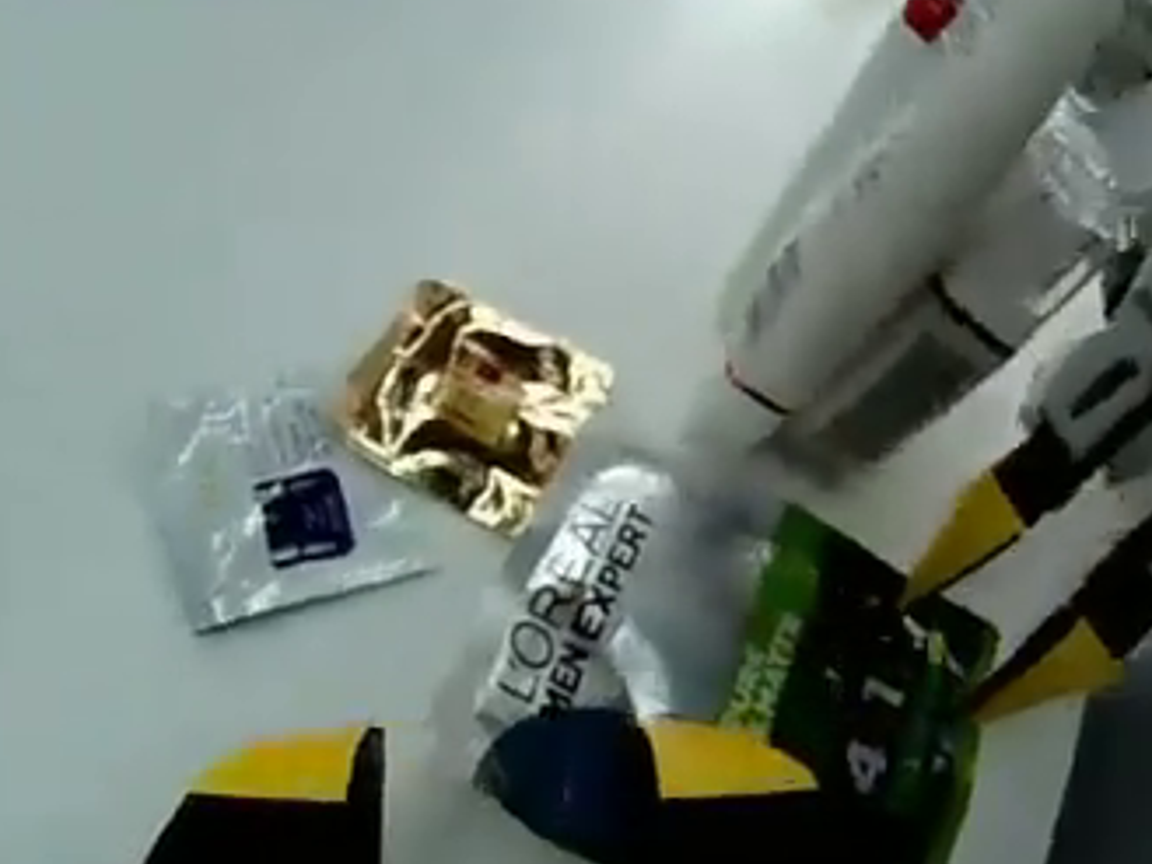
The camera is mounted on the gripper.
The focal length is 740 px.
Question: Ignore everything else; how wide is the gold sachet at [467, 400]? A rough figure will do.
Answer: 6 cm

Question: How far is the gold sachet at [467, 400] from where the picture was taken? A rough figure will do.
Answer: 20 cm

